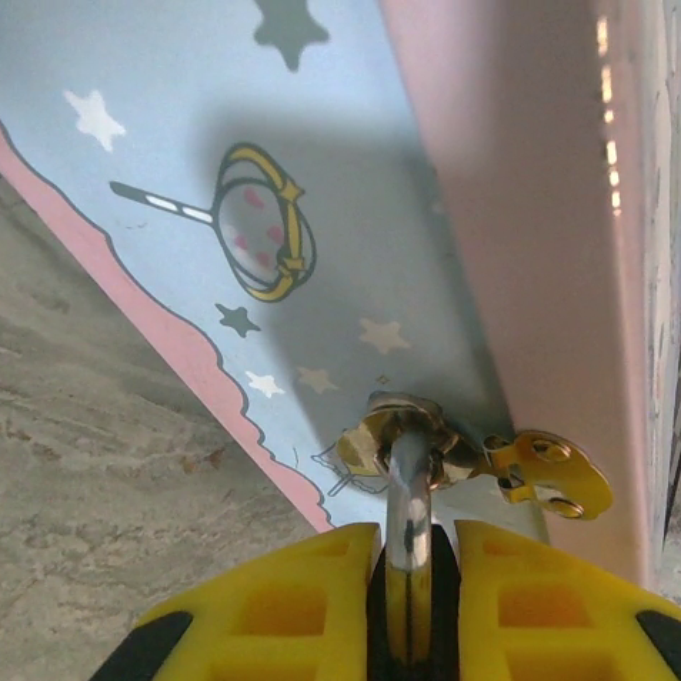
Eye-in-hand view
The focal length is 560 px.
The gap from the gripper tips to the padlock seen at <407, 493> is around 0.9 in.
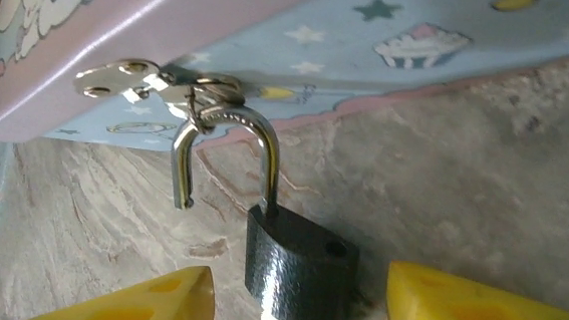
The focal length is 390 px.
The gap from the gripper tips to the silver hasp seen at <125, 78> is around 2.4 in.
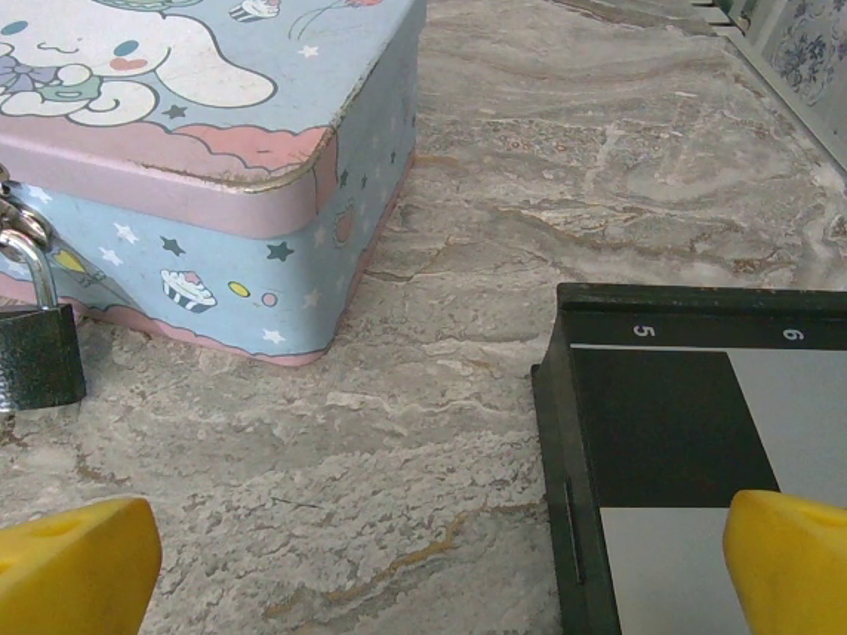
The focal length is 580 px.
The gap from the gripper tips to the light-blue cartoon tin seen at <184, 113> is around 4.4 in.
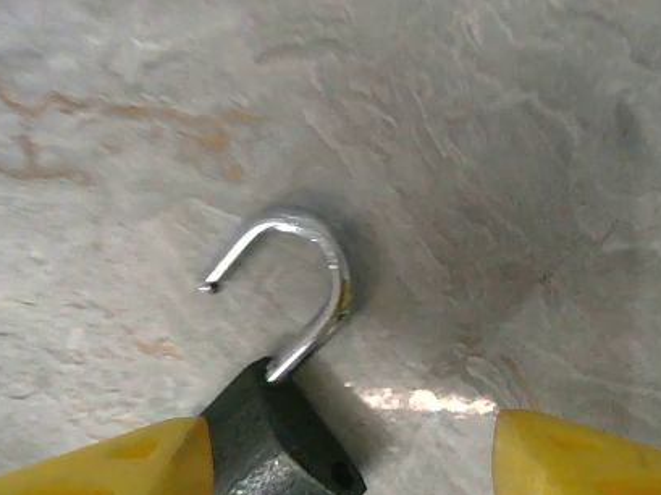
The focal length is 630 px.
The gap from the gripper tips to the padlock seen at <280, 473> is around 1.0 in.
